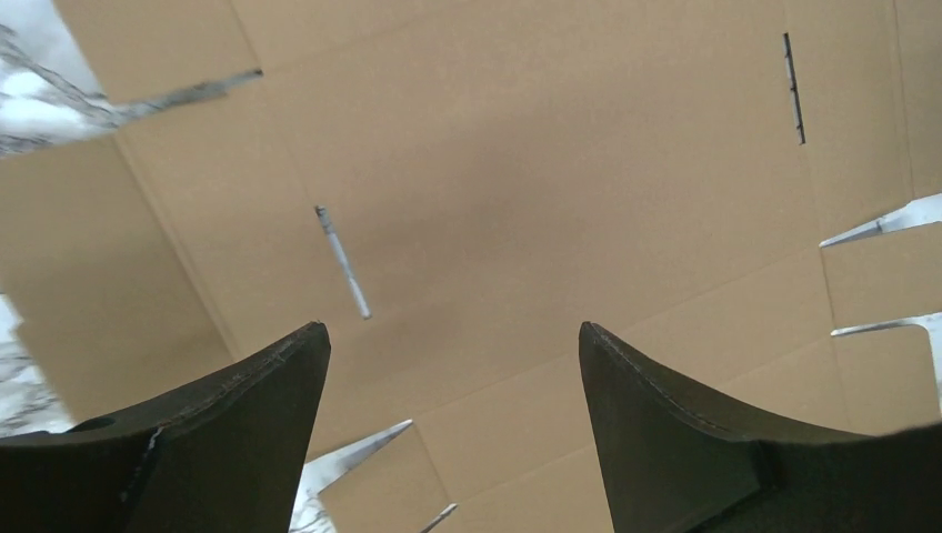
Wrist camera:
- Along the line the hand is pointing, how far ahead of the fingertips does the box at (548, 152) lie, in centimeters? Leave out the unit.
= 12.1
- The gripper must shift which way to line up with the box, left or right?
= right
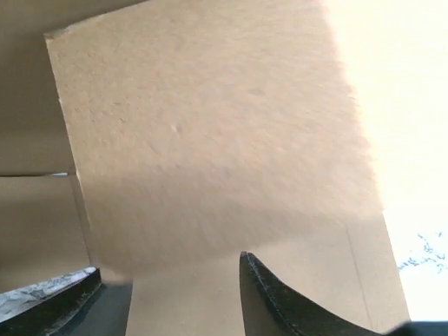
- The gripper must shift which way to line up with the box at (254, 121), left or right?
= right
